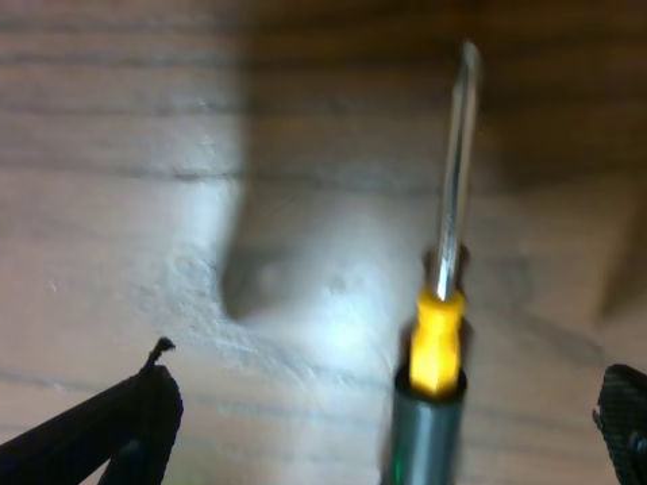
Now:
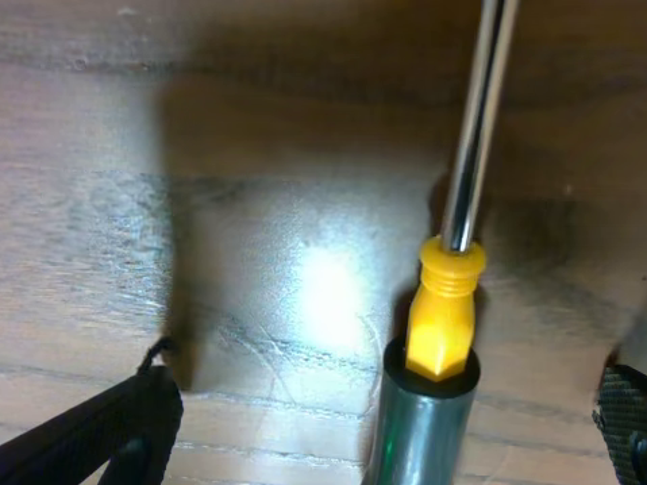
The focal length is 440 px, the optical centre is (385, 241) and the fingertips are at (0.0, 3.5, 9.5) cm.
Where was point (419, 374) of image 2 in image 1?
[419, 390]
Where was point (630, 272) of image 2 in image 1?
[579, 308]
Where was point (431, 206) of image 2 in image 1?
[424, 263]
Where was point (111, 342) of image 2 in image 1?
[184, 369]
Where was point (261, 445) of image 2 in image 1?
[299, 450]
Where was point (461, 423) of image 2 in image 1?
[455, 429]
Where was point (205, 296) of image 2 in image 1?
[258, 333]
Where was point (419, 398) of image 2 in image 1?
[419, 408]
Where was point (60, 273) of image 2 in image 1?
[149, 318]
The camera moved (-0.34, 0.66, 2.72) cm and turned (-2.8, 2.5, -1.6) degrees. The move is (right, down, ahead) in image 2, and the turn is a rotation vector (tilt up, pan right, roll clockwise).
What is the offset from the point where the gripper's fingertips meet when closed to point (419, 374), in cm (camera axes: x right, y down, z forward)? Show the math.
In image 1: (419, 390)
Lens distortion: small
Without the rotation = (419, 390) rotated by (2.8, -2.5, 1.6) degrees = (396, 367)
Shift in x = 396 - 419 = -23 px
Pixels from centre = 396 - 385 = 11 px
Depth = (focal length × move right - pixels from centre × move ahead) / shift = (440 × (-0.34) - 11 × 2.72) / (-23) = (-149.6 - 29.92) / (-23) = -179.52 / (-23) = 7.8 cm
Right of the camera = (x - centre x) × depth / focal length = (419 - 385) × 7.8 / 440 = 0.6 cm
Down from the camera = (y - centre y) × depth / focal length = (374 - 241) × 7.8 / 440 = 2.4 cm
Offset = (right, down, depth) - fingertips = (0.6, 2.4, 7.8) - (0.0, 3.5, 9.5) = (0.6, -1.1, -1.7) cm
Between the fingers? maybe
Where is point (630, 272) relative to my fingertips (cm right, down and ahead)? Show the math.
In image 1: (579, 308)
Lens distortion: small
Without the rotation = (579, 308) rotated by (2.8, -2.5, 1.6) degrees = (554, 290)
Shift in x = 554 - 630 = -76 px
Pixels from centre = 554 - 385 = 169 px
Depth = (focal length × move right - pixels from centre × move ahead) / shift = (440 × (-0.34) - 169 × 2.72) / (-76) = (-149.6 - 459.68) / (-76) = -609.28 / (-76) = 8.0 cm
Right of the camera = (x - centre x) × depth / focal length = (630 - 385) × 8.0 / 440 = 4.5 cm
Down from the camera = (y - centre y) × depth / focal length = (272 - 241) × 8.0 / 440 = 0.6 cm
Offset = (right, down, depth) - fingertips = (4.5, 0.6, 8.0) - (0.0, 3.5, 9.5) = (4.5, -2.9, -1.5) cm
Between the fingers? no
